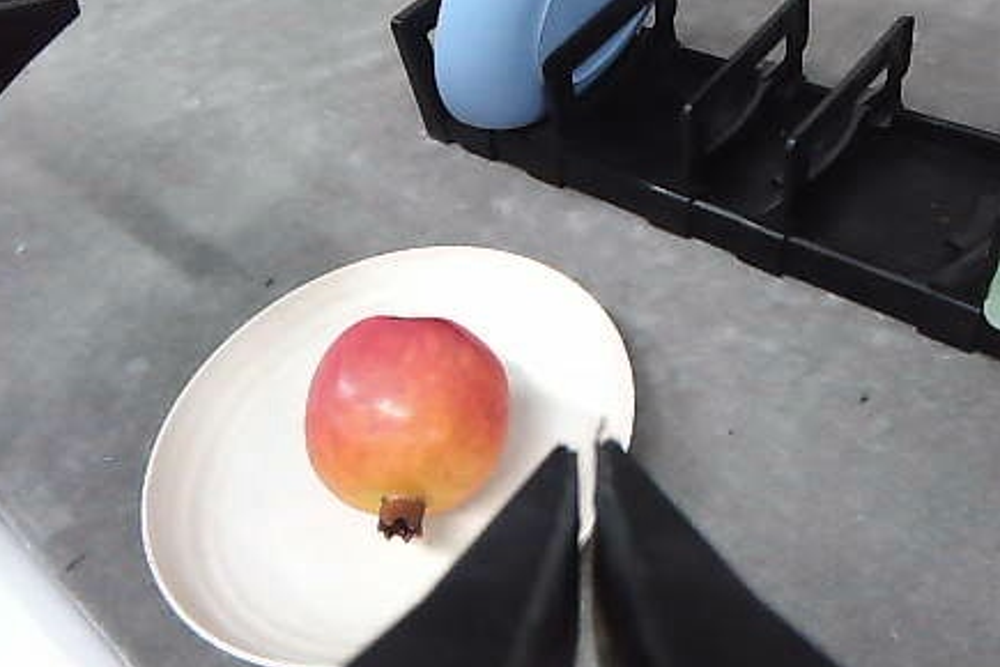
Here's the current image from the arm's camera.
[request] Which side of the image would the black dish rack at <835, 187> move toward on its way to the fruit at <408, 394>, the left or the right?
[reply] left
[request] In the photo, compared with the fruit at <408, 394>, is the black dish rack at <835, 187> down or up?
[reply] up
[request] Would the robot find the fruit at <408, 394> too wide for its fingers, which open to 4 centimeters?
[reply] Yes.
